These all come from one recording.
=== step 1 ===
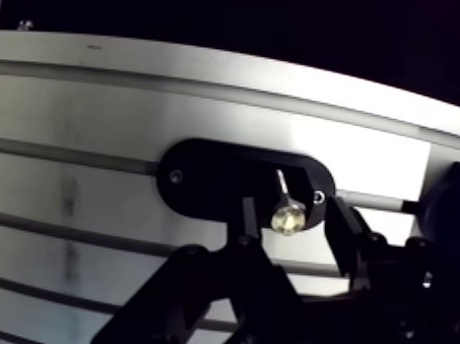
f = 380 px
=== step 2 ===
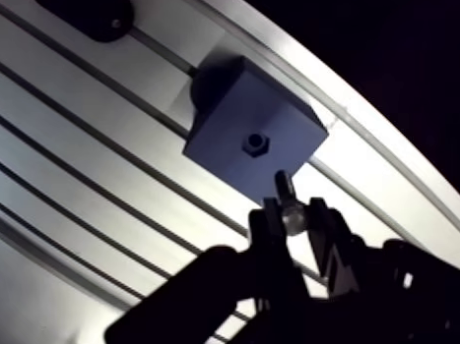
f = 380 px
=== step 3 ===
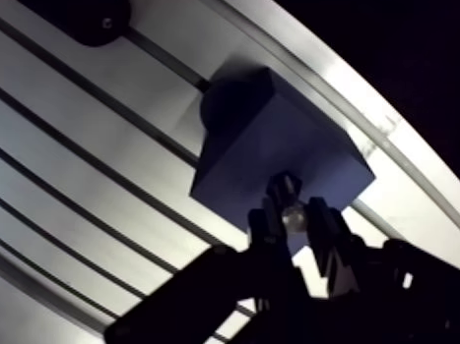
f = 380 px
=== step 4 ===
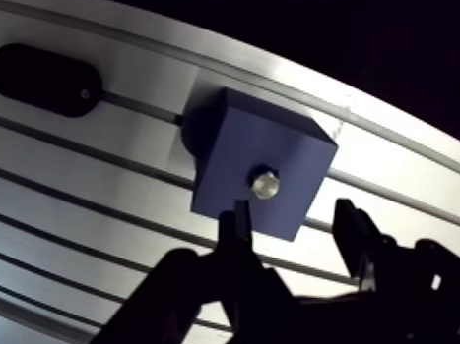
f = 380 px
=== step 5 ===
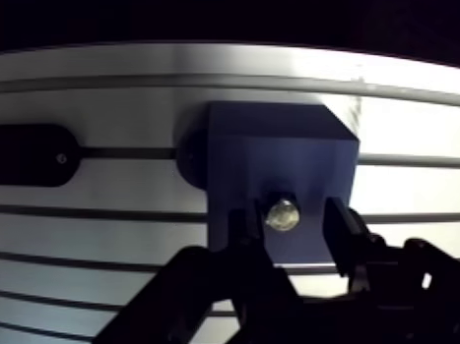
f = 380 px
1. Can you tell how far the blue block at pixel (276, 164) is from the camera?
17.8 centimeters
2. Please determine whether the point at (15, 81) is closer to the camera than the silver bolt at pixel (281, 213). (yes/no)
no
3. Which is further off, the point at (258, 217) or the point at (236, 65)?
the point at (236, 65)
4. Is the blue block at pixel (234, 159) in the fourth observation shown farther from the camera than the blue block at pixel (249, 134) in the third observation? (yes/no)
yes
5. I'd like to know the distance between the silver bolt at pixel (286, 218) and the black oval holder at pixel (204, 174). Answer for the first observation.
5.7 centimeters
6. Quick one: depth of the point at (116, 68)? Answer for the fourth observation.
27.6 centimeters
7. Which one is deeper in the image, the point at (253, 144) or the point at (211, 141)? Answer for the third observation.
the point at (211, 141)
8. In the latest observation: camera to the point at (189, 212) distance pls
27.9 centimeters
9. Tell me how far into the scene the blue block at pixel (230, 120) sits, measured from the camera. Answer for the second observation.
25.4 centimeters
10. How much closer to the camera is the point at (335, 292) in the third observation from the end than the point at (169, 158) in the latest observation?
12.3 centimeters
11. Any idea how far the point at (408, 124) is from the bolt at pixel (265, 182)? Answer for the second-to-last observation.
15.6 centimeters
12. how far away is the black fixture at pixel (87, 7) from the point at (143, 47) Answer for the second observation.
6.0 centimeters
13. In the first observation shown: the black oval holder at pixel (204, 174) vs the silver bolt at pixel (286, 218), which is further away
the black oval holder
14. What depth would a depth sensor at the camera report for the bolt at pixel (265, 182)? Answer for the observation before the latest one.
23.2 centimeters
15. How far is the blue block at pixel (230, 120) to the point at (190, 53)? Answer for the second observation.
8.6 centimeters
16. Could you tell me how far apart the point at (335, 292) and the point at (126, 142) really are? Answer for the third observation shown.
19.3 centimeters
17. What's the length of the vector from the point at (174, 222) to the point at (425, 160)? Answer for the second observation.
25.8 centimeters
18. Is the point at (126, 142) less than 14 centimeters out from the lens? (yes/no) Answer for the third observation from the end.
no
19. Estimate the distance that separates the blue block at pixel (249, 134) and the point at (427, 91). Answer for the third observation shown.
17.9 centimeters
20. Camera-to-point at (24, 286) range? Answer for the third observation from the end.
34.1 centimeters
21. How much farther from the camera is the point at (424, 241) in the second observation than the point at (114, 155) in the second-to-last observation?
6.7 centimeters
